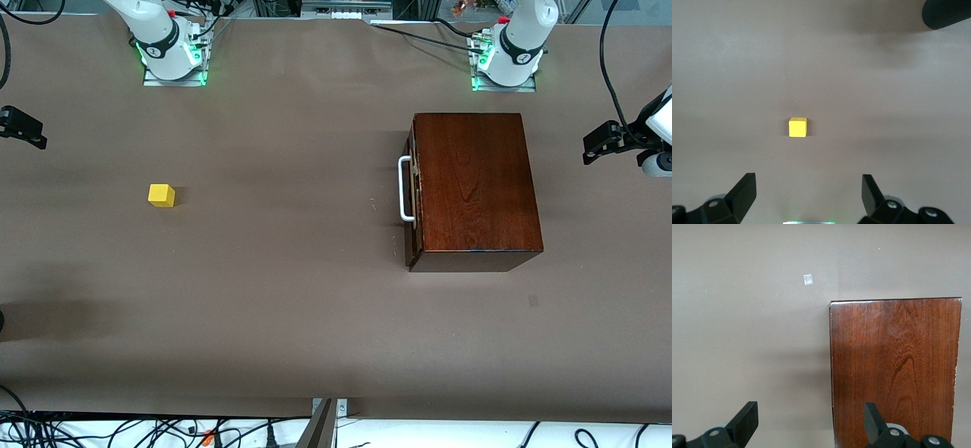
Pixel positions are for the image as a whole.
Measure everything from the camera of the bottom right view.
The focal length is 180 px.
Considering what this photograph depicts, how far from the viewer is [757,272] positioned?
1.774 feet

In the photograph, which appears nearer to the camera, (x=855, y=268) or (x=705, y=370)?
(x=855, y=268)

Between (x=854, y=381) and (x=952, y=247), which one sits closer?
(x=854, y=381)

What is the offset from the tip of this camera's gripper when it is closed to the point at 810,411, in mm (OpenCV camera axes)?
(-31, 184, 442)

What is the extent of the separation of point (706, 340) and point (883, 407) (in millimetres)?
552

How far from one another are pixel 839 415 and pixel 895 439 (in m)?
0.306

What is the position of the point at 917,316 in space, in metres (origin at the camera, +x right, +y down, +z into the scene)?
(0.185, -0.042, 0.353)

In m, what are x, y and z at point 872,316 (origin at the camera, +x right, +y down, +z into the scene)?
(0.096, -0.041, 0.353)

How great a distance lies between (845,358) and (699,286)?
50.0 centimetres

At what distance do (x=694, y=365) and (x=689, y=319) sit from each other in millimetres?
151

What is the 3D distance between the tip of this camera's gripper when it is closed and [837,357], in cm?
20.5

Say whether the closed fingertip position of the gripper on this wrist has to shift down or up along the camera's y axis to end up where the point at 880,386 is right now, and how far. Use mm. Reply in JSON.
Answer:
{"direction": "down", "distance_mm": 39}

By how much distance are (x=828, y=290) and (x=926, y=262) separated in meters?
0.308

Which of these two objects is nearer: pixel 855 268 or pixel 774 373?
pixel 855 268

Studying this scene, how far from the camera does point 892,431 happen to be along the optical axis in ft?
0.346

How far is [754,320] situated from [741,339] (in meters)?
0.074

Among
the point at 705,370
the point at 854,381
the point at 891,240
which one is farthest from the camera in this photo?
the point at 705,370

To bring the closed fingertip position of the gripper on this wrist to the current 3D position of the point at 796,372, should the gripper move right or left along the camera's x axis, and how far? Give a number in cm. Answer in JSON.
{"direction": "left", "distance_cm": 7.7}

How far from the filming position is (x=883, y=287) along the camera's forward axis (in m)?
0.548

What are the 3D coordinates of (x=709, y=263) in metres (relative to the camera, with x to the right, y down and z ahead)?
(-0.340, -0.224, 0.537)

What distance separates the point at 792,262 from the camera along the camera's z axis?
21.15 inches

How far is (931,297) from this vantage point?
55.3 centimetres

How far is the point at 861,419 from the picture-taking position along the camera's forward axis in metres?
0.385

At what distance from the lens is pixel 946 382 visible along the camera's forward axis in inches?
14.68

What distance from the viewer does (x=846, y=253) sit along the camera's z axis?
0.534 metres

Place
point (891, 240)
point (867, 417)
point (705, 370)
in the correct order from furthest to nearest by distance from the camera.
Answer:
point (705, 370)
point (891, 240)
point (867, 417)

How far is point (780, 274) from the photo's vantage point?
542mm
